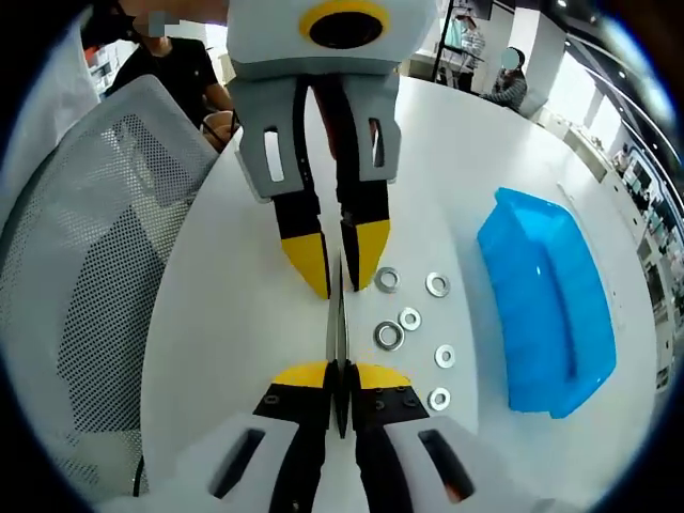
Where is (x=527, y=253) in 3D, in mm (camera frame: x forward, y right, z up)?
(111, 120, 5)

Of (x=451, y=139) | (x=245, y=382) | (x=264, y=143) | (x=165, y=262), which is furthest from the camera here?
(x=451, y=139)

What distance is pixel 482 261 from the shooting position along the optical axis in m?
0.165

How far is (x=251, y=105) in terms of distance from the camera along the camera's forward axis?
7.7 centimetres

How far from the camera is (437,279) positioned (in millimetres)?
155

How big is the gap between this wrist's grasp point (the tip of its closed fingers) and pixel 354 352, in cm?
0.8

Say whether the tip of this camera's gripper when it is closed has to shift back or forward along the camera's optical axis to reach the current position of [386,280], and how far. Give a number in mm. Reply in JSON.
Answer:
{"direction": "forward", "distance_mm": 27}

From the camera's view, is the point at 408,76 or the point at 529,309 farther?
the point at 408,76

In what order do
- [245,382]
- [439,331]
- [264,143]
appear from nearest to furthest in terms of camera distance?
[264,143], [245,382], [439,331]

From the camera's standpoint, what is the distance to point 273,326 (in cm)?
13.2

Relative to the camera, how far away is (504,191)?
0.135m

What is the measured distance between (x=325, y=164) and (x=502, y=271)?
0.191 metres

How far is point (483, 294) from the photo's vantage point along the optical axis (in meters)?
0.149

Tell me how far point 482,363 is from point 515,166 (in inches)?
12.67

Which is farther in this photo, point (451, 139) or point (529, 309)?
point (451, 139)

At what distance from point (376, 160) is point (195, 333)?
6.16 inches

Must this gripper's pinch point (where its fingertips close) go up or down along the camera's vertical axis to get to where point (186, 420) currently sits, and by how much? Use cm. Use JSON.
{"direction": "down", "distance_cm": 4.1}

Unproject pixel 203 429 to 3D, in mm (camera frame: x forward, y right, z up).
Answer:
(91, -87, -105)

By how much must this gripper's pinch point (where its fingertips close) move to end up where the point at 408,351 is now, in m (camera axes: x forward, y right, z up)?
(0.003, 0.036, 0.006)

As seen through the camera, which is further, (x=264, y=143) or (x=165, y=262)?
(x=165, y=262)

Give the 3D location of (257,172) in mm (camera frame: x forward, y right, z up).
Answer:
(92, -40, 41)

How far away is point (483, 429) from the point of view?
0.097 m

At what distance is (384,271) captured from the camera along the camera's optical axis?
0.154 meters

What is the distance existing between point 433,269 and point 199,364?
17.7cm

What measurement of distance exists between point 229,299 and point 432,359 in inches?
5.47

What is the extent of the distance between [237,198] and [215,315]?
11.0cm

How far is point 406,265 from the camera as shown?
0.159 metres
